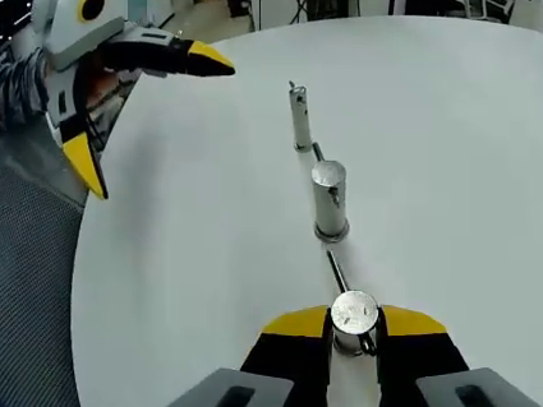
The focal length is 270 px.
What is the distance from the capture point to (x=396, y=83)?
28.8 cm

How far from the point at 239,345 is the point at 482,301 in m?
0.17

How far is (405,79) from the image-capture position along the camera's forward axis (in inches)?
11.43

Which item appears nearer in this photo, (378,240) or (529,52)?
(378,240)

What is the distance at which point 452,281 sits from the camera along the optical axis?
0.15 metres

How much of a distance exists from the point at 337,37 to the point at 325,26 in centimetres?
7.4

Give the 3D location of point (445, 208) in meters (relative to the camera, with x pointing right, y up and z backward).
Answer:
(0.136, -0.006, -0.183)

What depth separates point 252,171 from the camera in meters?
0.24

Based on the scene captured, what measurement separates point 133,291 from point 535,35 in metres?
1.07

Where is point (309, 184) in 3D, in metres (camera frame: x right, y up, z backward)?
(0.032, 0.016, -0.224)

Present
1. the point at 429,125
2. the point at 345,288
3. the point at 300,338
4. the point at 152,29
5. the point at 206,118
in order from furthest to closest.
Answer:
1. the point at 206,118
2. the point at 429,125
3. the point at 152,29
4. the point at 345,288
5. the point at 300,338

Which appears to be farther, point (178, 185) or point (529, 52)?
point (529, 52)

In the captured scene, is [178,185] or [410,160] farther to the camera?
[178,185]

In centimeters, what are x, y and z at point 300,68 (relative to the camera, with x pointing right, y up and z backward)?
(3.3, 18.8, -34.3)

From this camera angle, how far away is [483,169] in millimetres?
193

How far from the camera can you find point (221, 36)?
2.40 m

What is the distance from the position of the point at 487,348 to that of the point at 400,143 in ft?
0.64

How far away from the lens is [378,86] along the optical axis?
0.29m

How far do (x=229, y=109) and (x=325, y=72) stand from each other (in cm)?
13.6

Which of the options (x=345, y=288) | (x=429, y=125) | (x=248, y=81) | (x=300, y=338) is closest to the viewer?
(x=300, y=338)

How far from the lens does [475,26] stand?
0.40 meters

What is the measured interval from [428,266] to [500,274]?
0.06 metres

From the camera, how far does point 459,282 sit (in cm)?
14.9
